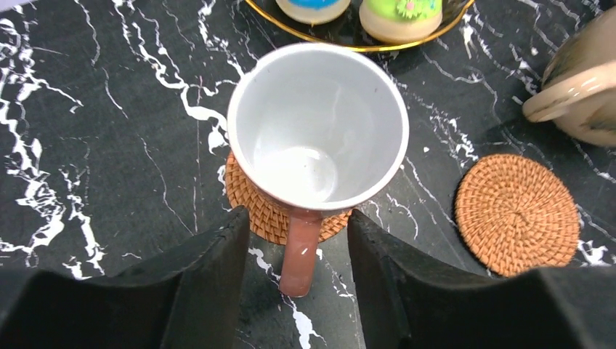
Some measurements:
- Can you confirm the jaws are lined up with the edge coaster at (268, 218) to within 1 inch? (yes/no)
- no
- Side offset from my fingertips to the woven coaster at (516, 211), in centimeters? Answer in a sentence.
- Relative to the jaws, the side-to-side position of the woven coaster at (516, 211) is 17.0 centimeters right.
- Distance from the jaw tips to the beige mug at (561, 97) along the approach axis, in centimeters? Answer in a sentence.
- Ignoring sideways offset, the beige mug at (561, 97) is ahead of the fingertips along the gripper's axis by 8.8 centimeters.
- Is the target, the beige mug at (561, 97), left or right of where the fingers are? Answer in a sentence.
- To line up with the beige mug at (561, 97), the gripper must shift right.
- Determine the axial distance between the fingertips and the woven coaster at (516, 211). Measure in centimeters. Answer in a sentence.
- The gripper's remaining advance to be level with the woven coaster at (516, 211) is 5.3 centimeters.
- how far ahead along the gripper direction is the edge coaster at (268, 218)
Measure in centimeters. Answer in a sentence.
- Projected onto the approach axis, the distance from the fingertips to the edge coaster at (268, 218) comes to 4.4 centimeters.
